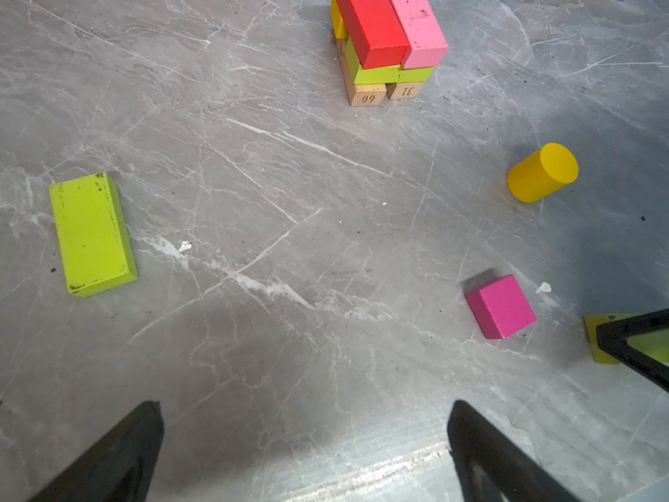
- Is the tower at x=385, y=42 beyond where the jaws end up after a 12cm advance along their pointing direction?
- yep
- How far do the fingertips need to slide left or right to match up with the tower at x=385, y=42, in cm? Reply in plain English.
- Measured sideways from the fingers, the position of the tower at x=385, y=42 is 5.5cm right.
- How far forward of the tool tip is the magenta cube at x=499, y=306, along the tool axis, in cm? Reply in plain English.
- The approach-axis offset between the TCP and the magenta cube at x=499, y=306 is 9.0cm.
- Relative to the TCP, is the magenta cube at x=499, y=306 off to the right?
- yep
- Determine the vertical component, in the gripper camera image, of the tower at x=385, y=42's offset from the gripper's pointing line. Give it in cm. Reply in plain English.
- The up/down move of the end effector in its own frame that lines it up with the tower at x=385, y=42 is 11.2cm up.
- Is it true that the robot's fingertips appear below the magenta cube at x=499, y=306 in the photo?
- Yep.
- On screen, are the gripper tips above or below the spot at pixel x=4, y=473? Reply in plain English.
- The gripper tips appear above the spot at pixel x=4, y=473 in the photo.
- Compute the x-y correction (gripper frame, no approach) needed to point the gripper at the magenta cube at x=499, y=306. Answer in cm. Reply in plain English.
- The alignment correction needed for the magenta cube at x=499, y=306 in the tool frame is 12.4cm right and 2.7cm down.
